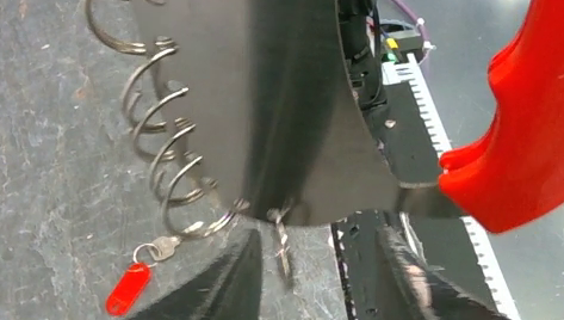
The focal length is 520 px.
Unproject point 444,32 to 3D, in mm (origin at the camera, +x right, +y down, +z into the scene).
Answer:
(199, -155, 620)

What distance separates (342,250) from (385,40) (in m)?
0.29

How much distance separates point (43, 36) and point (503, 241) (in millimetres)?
636

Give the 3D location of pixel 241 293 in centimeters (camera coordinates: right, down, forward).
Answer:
(-0.8, 2.5, 9.9)

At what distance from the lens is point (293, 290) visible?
1.410 ft

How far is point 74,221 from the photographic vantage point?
510 mm

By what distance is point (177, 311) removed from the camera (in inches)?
3.53

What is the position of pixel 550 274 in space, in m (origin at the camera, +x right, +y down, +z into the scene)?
(0.220, 0.093, 0.402)

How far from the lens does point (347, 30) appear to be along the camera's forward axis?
1.855 ft

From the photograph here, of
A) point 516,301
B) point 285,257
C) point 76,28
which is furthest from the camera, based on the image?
point 76,28

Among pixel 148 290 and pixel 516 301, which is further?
pixel 148 290

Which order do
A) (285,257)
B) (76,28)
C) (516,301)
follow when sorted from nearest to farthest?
(516,301)
(285,257)
(76,28)

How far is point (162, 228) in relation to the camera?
490 millimetres

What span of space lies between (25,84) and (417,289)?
66.8 cm

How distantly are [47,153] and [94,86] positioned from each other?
10.7 centimetres

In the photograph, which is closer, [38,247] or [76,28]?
[38,247]

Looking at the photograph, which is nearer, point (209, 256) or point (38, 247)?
point (209, 256)

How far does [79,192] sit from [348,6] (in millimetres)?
330

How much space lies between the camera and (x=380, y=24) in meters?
0.64

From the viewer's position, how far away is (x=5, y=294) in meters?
0.47

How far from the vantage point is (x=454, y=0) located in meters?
0.66

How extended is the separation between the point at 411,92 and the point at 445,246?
195mm

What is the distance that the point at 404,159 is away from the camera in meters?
0.50
